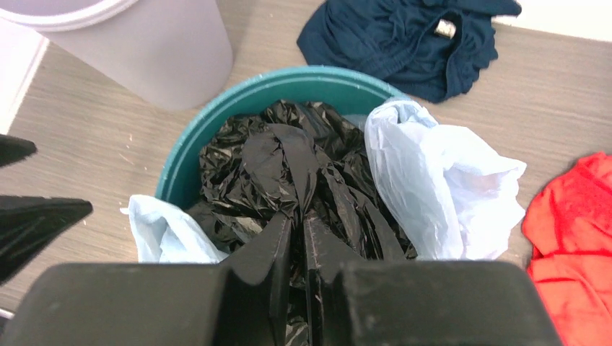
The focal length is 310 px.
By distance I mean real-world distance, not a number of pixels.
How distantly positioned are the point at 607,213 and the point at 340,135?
0.42 meters

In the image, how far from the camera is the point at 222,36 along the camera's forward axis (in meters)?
0.50

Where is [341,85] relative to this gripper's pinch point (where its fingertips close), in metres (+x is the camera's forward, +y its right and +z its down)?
(0.118, 0.036, -0.096)

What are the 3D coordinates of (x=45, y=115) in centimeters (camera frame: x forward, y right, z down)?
(58.5, -48.6, -11.6)

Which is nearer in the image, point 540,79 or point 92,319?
point 92,319

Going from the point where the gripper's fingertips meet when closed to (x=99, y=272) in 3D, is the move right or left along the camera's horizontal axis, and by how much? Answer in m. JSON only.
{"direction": "left", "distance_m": 0.019}

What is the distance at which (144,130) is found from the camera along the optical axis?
1.849 feet

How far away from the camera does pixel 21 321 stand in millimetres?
31

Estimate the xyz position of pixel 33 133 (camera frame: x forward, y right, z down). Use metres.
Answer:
(0.579, -0.504, -0.081)

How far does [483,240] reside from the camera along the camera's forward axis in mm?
192

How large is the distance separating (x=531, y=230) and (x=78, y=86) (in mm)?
828

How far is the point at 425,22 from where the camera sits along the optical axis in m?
0.51

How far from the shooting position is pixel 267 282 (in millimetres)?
65

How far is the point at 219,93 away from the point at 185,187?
0.34m

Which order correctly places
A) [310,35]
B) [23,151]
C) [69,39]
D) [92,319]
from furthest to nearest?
[310,35] > [69,39] > [23,151] > [92,319]

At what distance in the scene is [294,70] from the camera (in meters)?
0.26

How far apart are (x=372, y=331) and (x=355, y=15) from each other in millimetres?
583

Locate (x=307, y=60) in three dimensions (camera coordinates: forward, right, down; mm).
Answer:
(556, 10, -207)

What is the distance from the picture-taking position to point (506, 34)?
0.55 metres

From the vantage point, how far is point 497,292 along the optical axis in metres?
0.03

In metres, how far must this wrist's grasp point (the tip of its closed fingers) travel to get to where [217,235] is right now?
0.08

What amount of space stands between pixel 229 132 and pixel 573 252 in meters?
0.50

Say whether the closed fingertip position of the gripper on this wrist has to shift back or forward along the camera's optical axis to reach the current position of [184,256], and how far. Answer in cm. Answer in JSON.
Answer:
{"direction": "forward", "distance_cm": 3.7}

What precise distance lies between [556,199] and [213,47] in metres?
0.57

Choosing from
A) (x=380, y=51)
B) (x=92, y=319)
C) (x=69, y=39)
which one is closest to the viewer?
(x=92, y=319)

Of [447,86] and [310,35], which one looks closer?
[447,86]

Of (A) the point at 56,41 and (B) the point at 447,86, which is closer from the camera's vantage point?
(A) the point at 56,41
